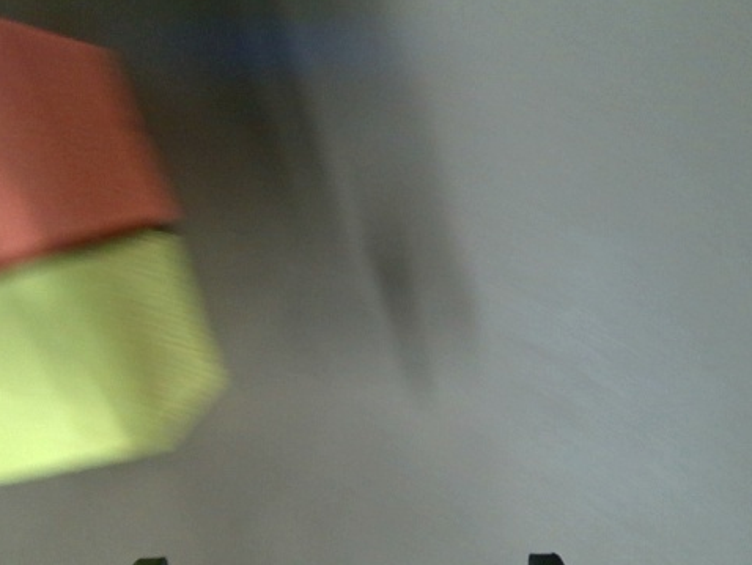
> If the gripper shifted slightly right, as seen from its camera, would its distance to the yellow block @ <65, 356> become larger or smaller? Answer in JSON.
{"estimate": "larger"}
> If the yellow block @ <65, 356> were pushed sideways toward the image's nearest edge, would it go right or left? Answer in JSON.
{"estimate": "left"}
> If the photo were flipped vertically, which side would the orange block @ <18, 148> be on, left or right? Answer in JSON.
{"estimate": "left"}
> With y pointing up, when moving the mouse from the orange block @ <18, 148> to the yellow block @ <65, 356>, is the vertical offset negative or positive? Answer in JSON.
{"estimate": "negative"}
